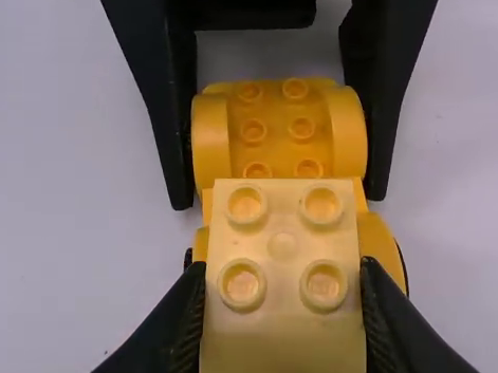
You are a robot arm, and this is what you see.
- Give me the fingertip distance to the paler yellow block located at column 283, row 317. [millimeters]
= 15
